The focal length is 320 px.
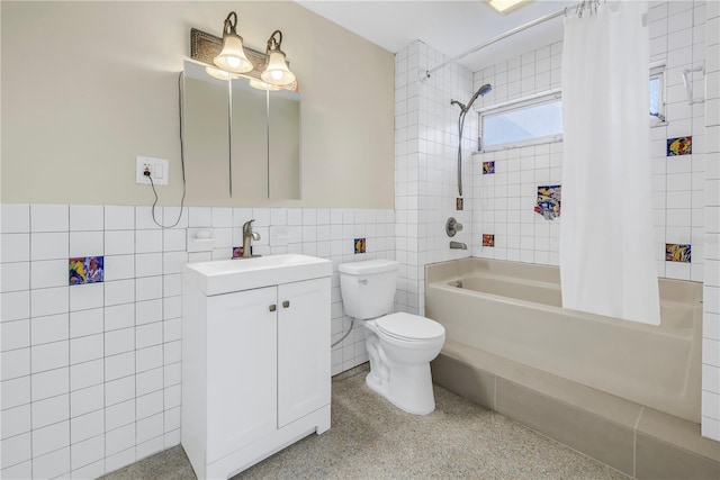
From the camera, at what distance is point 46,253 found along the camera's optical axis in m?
1.23

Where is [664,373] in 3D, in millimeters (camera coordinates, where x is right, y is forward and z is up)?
(1369, 1451, -602)

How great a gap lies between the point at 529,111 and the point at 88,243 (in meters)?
3.07

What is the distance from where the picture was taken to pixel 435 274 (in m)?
2.51

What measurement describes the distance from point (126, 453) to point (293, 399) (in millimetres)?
751

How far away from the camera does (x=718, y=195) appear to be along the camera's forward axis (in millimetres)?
1221

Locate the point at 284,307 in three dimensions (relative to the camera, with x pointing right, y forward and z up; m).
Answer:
(-0.34, 1.46, -0.30)

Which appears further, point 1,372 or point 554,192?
point 554,192

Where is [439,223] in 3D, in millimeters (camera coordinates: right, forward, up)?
(636, 2586, 135)

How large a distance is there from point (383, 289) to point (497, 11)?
1812 mm

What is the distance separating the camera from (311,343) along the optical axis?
157 centimetres

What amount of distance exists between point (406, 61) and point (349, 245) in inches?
58.0

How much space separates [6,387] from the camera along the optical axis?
1.17m

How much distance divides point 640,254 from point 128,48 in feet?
7.65

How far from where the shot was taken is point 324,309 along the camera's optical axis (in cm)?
162

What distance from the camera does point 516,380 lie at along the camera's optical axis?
1.72m

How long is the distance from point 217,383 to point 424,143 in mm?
2018

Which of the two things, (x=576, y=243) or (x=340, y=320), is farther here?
(x=340, y=320)

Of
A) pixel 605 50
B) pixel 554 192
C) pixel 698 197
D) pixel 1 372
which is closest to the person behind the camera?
pixel 1 372

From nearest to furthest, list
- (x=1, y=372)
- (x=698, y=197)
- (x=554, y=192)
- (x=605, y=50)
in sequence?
(x=1, y=372) → (x=605, y=50) → (x=698, y=197) → (x=554, y=192)

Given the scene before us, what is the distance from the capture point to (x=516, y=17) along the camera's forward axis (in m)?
2.09

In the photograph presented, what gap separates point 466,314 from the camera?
7.16 feet

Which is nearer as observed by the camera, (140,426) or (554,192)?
(140,426)
